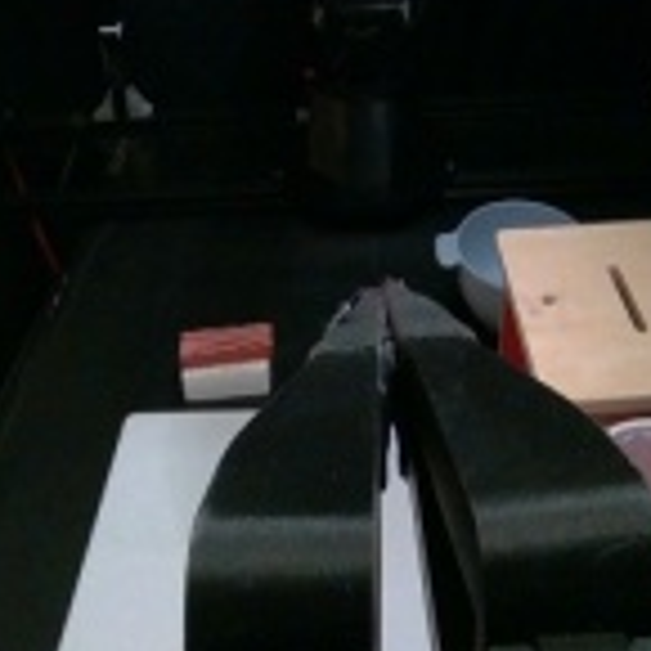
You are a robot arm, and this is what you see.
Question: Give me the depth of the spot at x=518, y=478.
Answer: 3.1 inches

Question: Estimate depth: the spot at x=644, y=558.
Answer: 2.8 inches

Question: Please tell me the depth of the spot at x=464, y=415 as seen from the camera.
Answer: 3.6 inches

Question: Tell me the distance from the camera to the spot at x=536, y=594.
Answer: 2.8 inches

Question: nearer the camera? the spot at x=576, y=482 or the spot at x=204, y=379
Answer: the spot at x=576, y=482

